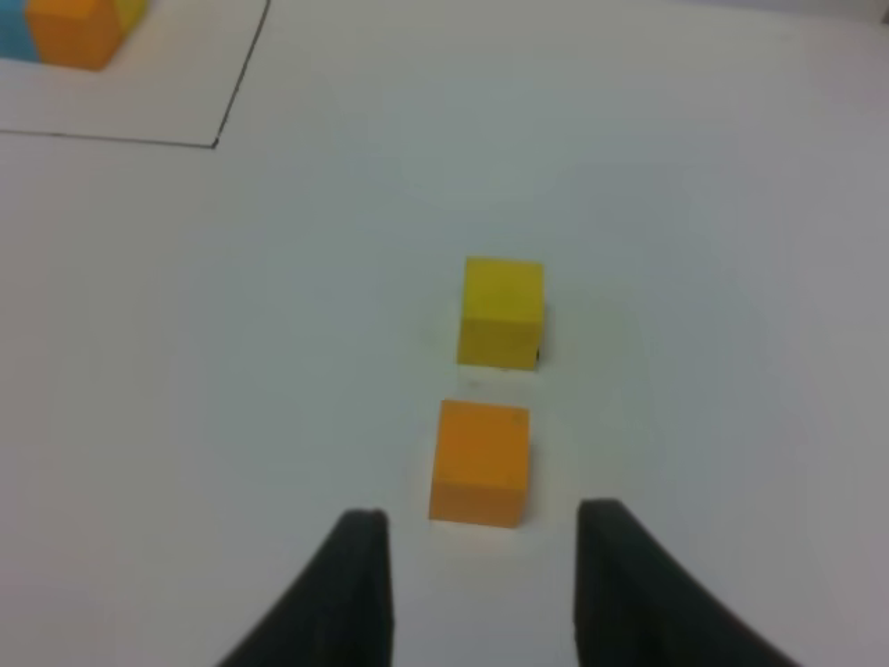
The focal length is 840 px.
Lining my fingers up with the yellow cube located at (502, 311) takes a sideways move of three centimetres to the right.
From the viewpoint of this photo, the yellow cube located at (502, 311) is forty centimetres away.
